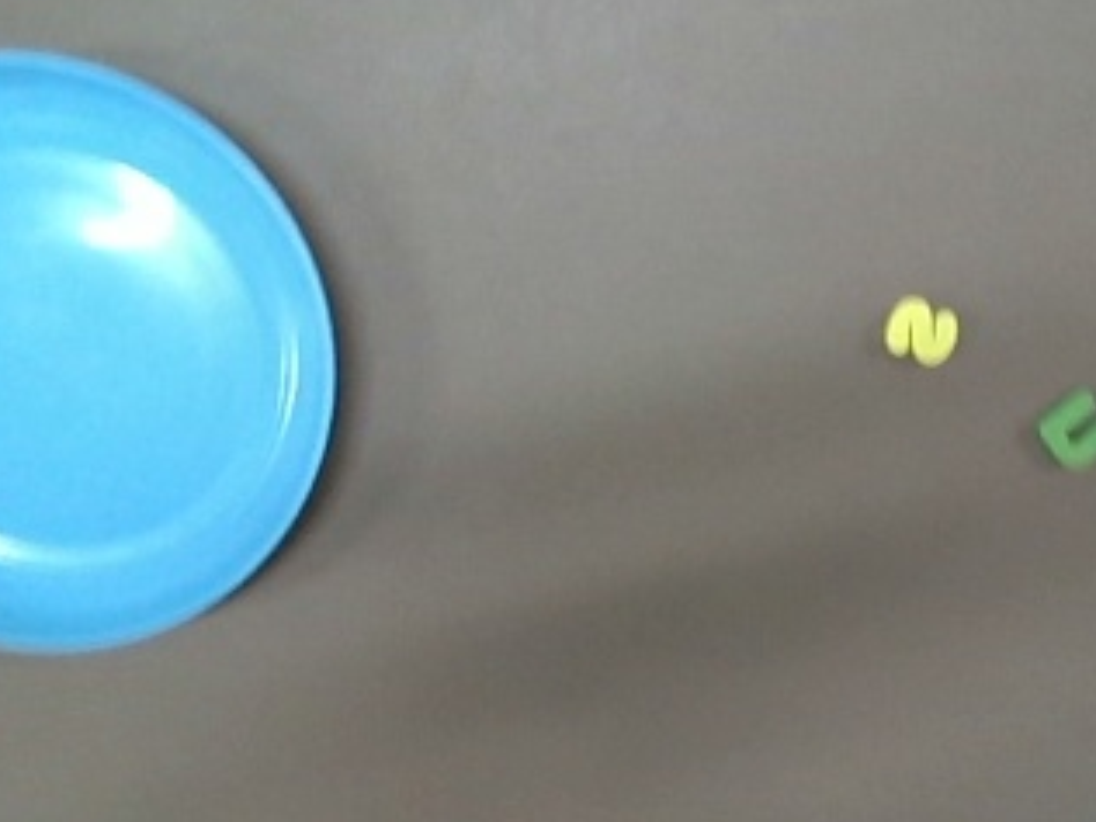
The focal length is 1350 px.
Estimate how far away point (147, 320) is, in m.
0.459
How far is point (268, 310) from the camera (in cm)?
45.7
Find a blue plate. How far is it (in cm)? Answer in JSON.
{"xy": [22, 324], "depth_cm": 45.6}
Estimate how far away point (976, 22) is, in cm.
46.7
